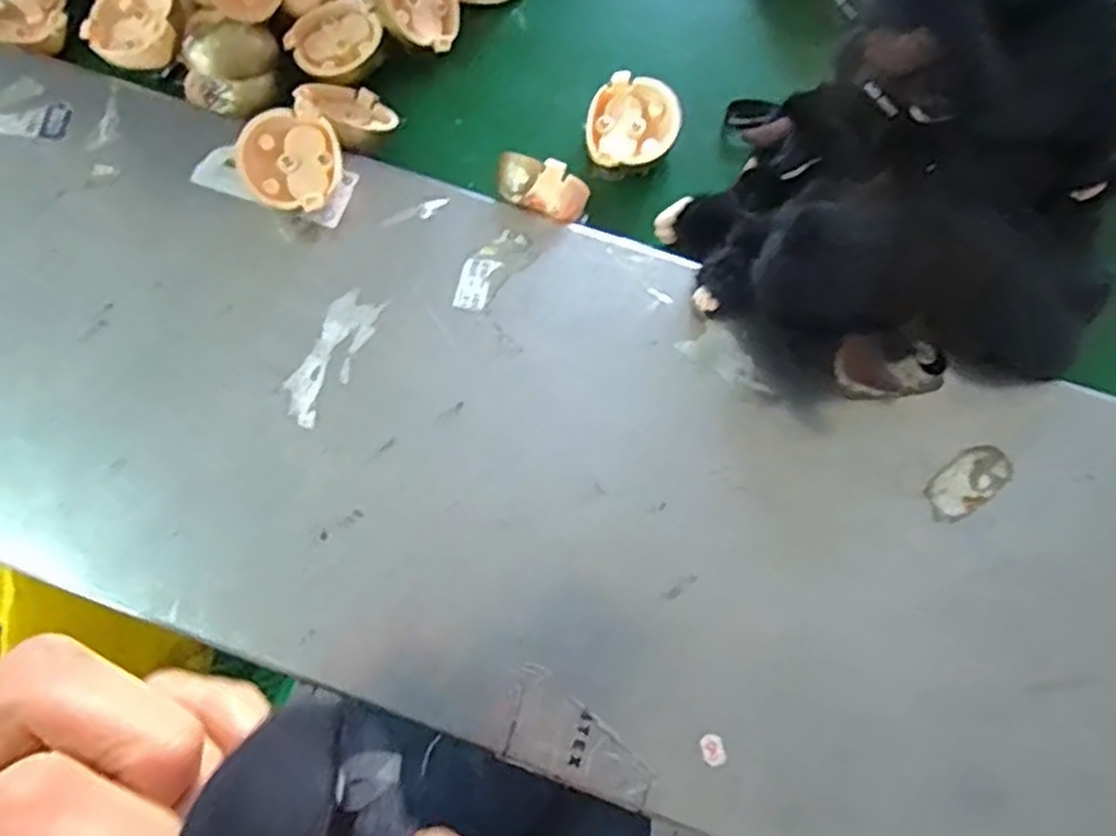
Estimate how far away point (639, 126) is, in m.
0.398
